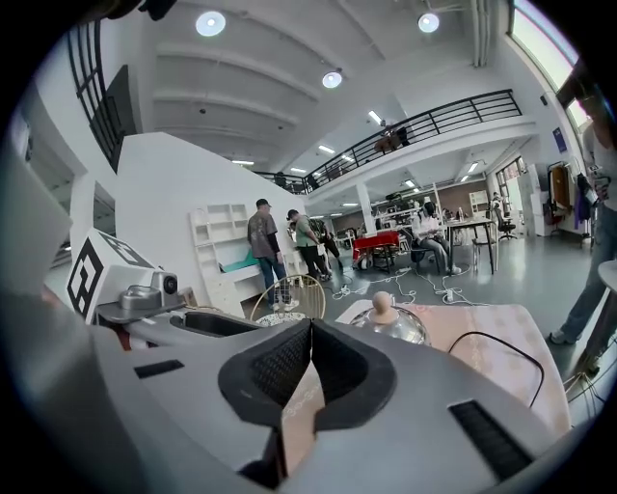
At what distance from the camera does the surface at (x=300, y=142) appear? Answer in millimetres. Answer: 5642 mm
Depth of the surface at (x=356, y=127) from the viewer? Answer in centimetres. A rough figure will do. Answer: 514 cm
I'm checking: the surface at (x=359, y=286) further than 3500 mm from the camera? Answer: no
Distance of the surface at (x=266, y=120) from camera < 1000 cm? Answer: yes
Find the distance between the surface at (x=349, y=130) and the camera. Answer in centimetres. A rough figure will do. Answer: 529 cm
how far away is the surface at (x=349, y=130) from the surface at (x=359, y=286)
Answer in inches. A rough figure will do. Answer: 257 in
